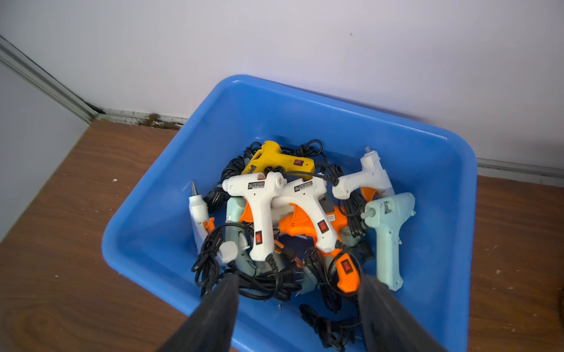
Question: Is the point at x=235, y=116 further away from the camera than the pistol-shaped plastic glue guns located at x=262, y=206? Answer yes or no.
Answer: Yes

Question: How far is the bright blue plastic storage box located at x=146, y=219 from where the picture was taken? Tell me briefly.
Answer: Roughly 27.3 cm.

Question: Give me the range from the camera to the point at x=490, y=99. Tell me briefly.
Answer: 25.8 cm from the camera.

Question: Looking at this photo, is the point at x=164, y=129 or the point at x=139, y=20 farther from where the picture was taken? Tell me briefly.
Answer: Probably the point at x=164, y=129.

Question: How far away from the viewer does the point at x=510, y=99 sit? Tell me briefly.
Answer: It's 25.2 cm away.

